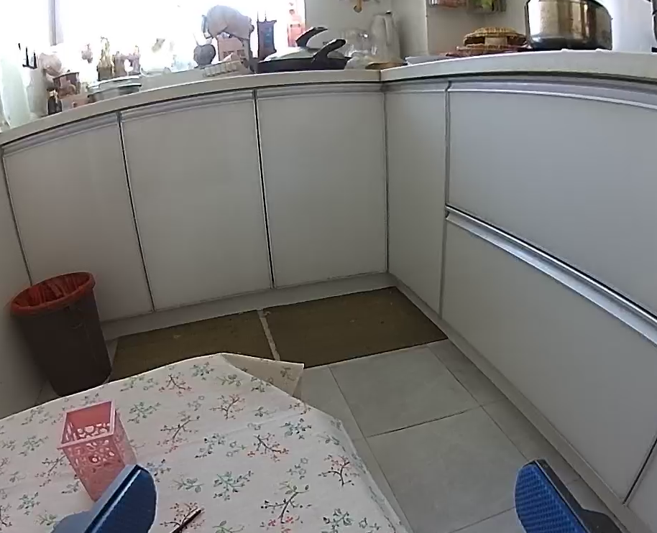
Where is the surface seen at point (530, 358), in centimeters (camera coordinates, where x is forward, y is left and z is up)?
(82.8, -41.3, -17.5)

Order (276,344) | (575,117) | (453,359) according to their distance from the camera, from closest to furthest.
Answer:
(575,117), (453,359), (276,344)

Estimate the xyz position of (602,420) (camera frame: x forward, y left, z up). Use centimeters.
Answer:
(61.9, -47.2, -24.4)

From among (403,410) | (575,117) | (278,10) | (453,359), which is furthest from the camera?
(278,10)

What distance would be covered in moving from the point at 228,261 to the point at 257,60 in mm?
825

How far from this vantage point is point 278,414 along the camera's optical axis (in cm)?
60.8

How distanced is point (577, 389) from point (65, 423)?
0.812 metres

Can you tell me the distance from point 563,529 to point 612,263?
0.645 metres

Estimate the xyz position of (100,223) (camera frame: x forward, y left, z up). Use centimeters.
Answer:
(122.6, 69.0, 15.4)

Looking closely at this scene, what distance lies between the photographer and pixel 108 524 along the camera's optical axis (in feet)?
0.247

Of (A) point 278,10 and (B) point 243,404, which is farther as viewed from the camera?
(A) point 278,10

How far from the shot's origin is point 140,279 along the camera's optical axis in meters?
1.323

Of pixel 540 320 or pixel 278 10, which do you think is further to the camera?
pixel 278 10

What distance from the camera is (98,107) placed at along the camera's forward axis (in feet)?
3.621

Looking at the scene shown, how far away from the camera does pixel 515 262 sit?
0.847m

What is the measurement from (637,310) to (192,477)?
26.32 inches

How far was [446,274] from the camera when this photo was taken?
1.142 m

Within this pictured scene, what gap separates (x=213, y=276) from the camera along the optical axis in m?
1.394

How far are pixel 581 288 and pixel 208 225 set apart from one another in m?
1.048

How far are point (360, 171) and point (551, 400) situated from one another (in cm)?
91.4

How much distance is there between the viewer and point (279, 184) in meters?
1.350

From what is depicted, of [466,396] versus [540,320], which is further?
[466,396]

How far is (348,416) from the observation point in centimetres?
97.5
